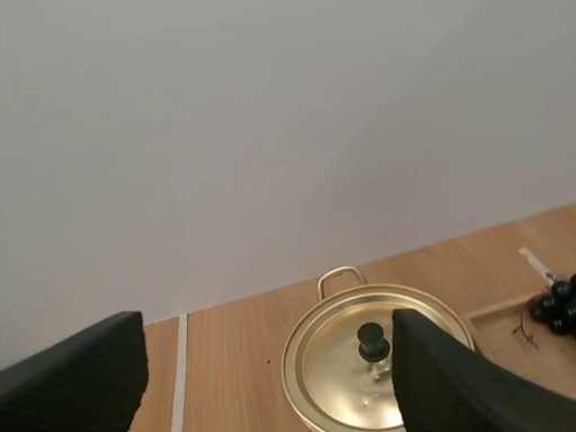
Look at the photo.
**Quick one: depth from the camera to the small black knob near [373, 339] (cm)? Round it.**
36

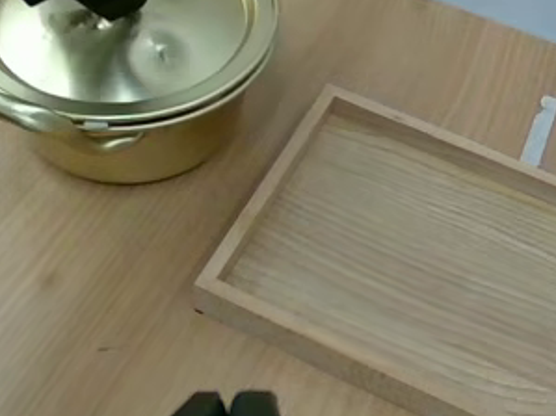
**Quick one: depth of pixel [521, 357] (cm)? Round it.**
35

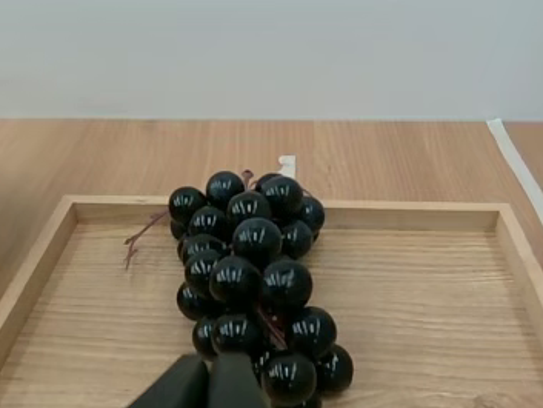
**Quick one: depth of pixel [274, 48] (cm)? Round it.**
45

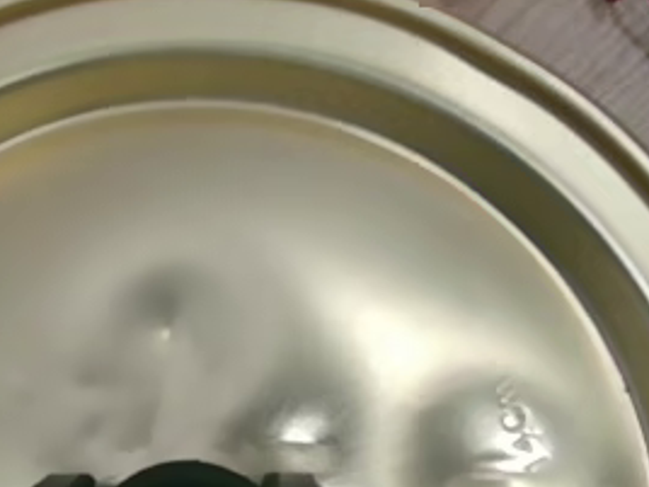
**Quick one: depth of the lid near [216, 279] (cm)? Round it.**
15

